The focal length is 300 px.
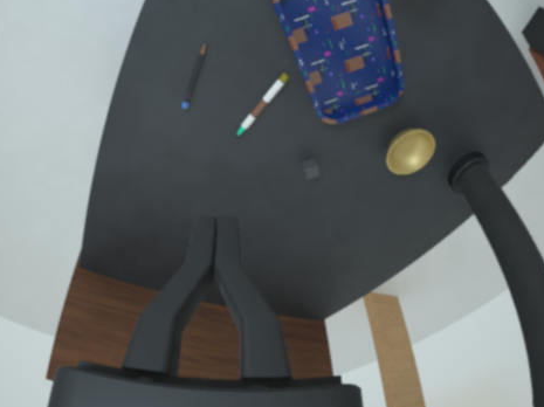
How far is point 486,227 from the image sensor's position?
0.404 metres

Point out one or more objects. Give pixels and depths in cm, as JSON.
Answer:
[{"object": "bowl", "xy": [410, 151], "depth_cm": 43.9}, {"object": "tray", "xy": [341, 35], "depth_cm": 30.2}, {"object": "block", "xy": [311, 168], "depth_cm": 42.5}, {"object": "pen", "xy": [263, 102], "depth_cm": 35.2}, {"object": "pencil", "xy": [194, 76], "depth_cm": 31.8}]

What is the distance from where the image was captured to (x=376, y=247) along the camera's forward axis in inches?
24.98

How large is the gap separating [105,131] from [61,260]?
189.0 cm

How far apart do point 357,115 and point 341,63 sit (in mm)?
70

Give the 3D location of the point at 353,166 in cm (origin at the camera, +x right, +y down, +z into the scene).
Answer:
(12.7, -5.5, 45.6)

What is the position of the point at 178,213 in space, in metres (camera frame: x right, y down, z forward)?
(-0.156, 0.018, 0.494)

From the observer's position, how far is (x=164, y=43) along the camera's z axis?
28.9 cm

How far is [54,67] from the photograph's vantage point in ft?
2.703

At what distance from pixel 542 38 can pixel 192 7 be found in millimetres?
1394

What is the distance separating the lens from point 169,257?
0.590 meters

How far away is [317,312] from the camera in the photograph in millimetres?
874

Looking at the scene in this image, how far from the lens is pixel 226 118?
37.2cm

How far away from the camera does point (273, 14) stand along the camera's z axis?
281 mm

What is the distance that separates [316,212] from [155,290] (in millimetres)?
449
